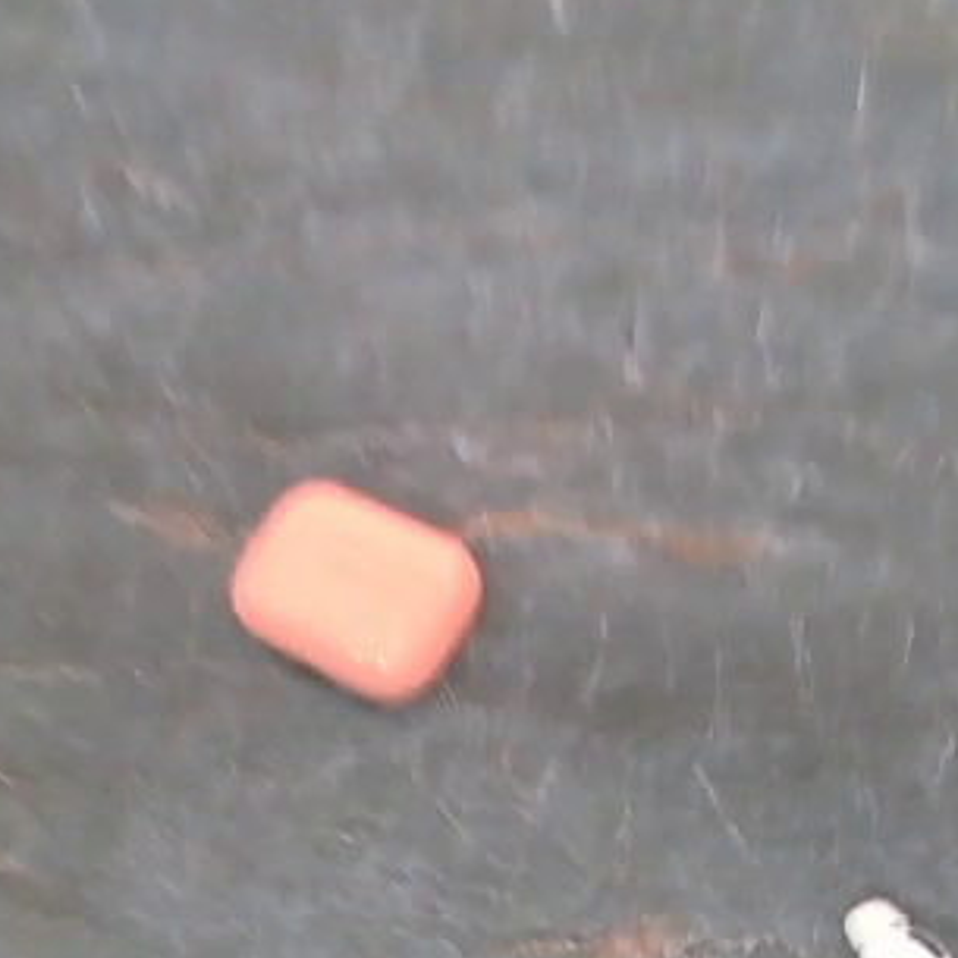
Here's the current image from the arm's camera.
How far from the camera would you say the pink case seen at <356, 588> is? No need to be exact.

30 cm.

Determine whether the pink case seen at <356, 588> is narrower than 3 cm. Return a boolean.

False

